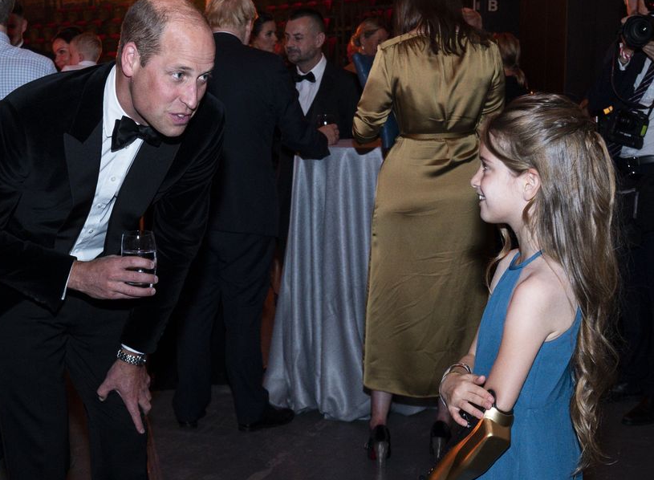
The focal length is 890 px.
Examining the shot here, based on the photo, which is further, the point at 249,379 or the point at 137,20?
the point at 249,379

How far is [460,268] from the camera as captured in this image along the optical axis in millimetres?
3571

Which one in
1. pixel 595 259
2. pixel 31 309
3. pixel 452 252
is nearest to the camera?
pixel 595 259

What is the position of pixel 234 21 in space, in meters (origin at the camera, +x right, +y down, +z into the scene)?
(-0.38, -0.91, 3.70)

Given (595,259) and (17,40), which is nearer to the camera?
(595,259)

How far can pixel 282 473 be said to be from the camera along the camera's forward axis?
3.39 metres

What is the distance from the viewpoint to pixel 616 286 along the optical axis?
6.11 ft

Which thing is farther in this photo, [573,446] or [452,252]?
[452,252]

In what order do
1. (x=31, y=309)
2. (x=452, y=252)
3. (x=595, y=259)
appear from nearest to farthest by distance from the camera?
(x=595, y=259) < (x=31, y=309) < (x=452, y=252)

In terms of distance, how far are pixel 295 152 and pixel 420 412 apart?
1.31m

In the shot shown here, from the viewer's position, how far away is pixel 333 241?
3.93 metres

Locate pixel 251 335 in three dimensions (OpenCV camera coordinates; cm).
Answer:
(-32, 41, 381)

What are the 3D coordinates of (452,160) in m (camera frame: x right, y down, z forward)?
(0.49, -0.31, 3.46)

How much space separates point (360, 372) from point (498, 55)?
4.85ft

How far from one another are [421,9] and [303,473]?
1.82m

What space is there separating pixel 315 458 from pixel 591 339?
1941 mm

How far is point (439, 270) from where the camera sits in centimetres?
356

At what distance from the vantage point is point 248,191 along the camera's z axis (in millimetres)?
3682

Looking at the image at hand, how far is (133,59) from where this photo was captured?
1971 millimetres

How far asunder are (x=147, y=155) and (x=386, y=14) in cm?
977

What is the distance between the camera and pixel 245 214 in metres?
3.67

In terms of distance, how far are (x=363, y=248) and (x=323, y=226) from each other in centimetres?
21

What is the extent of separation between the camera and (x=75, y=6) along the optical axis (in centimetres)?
1439
